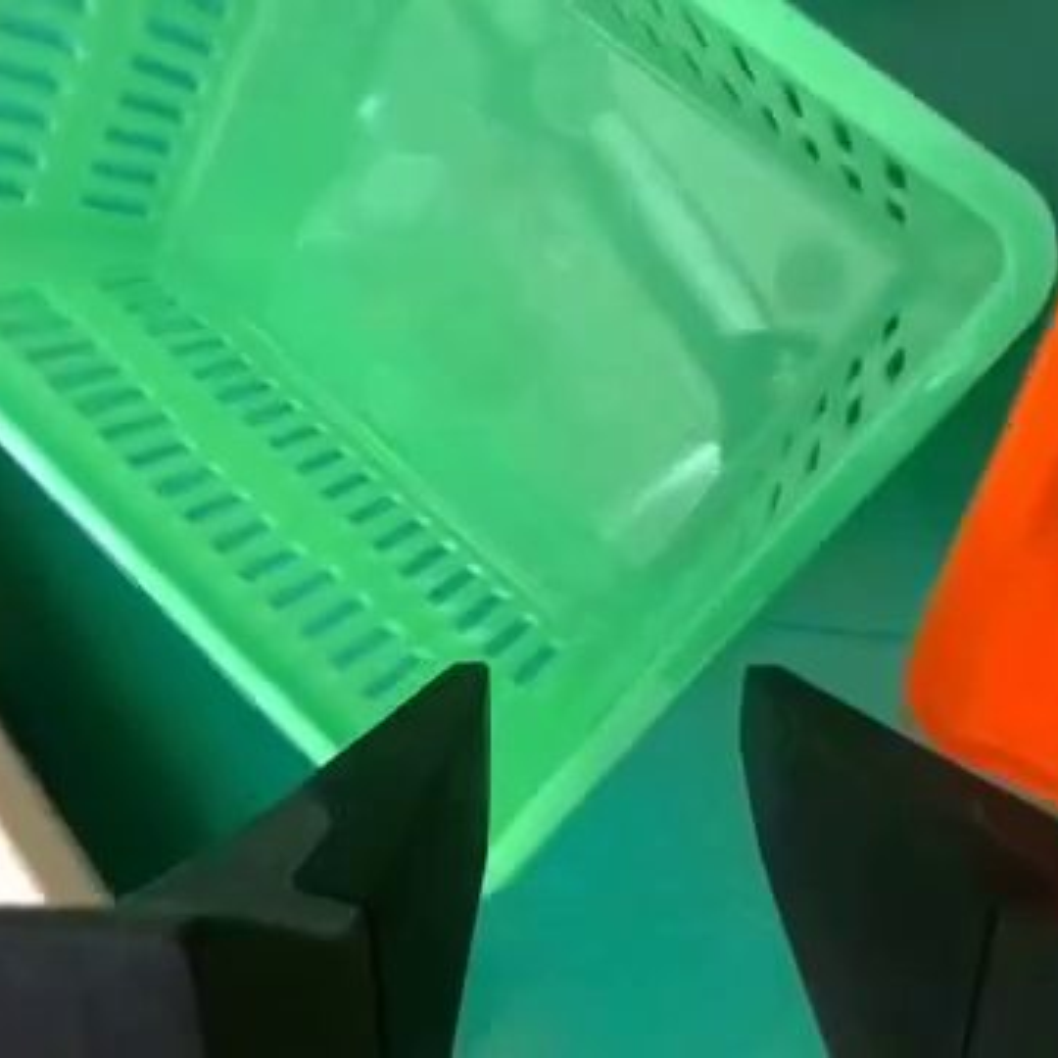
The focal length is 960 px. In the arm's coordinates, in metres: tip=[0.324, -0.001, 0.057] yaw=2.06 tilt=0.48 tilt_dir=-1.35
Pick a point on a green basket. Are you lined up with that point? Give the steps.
Green basket: pixel (451, 351)
Where the gripper would land: (666, 673)
Offset right in the picture ~ -0.063 m
Offset up in the picture ~ 0.037 m
Picture right, in the arm's axes = (cos(yaw), sin(yaw)) = (cos(2.06), sin(2.06)) = (-0.470, 0.883)
Picture up, in the arm's axes = (-sin(yaw), cos(yaw)) = (-0.883, -0.470)
Move = offset right * picture right + offset up * picture up = -0.063 * (-0.470, 0.883) + 0.037 * (-0.883, -0.470) = (-0.003, -0.073) m
Goal = tip + move = (0.324, -0.001) + (-0.003, -0.073) = (0.321, -0.074) m
Distance to move = sqrt((-0.003)**2 + (-0.073)**2) = 0.073 m
Lined up (within 0.02 m)? 0.073 >= 0.02, so no
